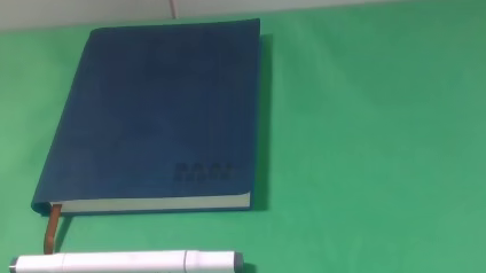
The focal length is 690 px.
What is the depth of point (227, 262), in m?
0.44
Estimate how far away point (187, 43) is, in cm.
61.2
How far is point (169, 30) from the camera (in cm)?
62.7
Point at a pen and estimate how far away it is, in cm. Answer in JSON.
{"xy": [126, 265], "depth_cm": 44.5}
